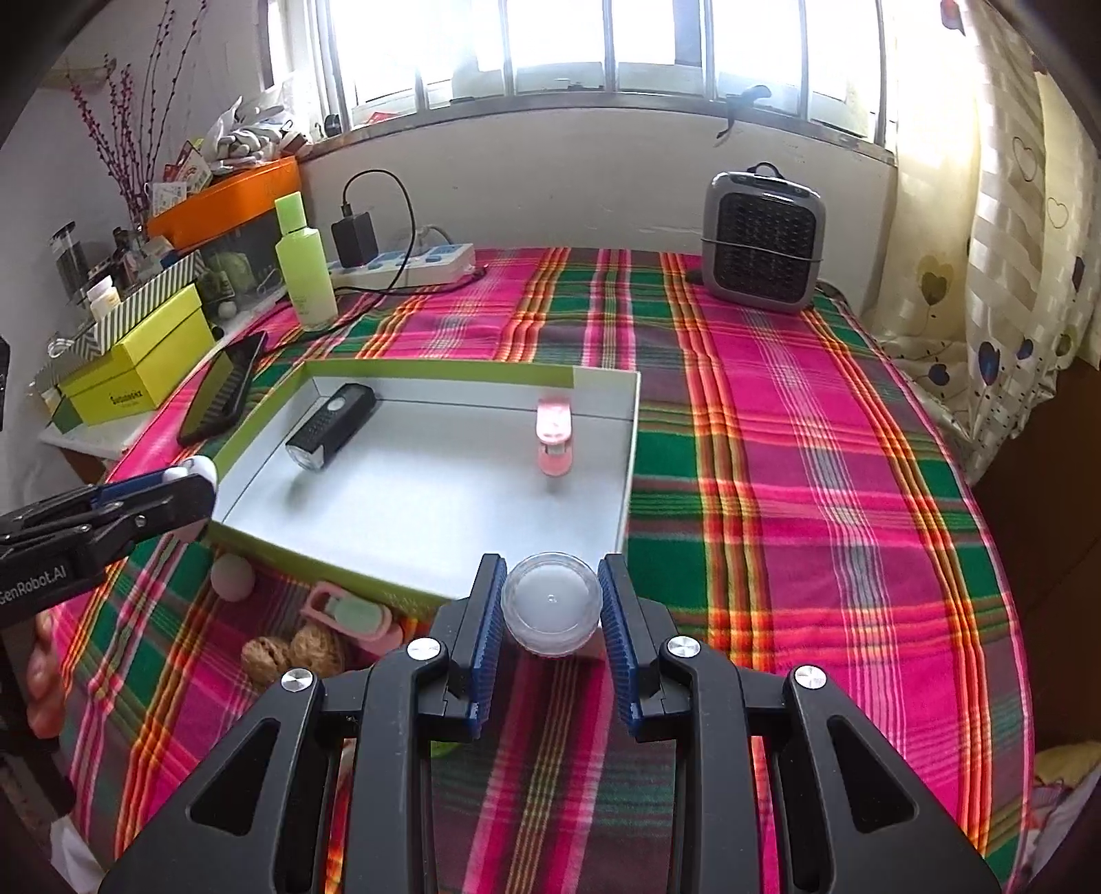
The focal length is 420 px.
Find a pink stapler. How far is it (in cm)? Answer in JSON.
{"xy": [552, 417], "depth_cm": 21.9}
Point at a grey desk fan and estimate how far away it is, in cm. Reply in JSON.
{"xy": [762, 225], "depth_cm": 30.0}
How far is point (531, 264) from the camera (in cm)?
46.0
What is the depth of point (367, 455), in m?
0.244
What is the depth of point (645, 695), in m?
0.067
